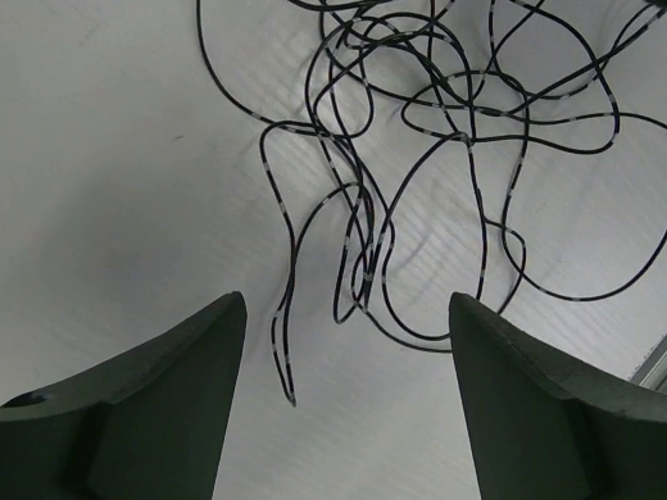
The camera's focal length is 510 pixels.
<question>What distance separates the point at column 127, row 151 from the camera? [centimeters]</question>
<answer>18.0 centimeters</answer>
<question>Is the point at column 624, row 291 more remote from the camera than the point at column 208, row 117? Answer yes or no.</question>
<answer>Yes</answer>
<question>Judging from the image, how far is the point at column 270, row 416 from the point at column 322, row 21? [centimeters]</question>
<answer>15.5 centimeters</answer>
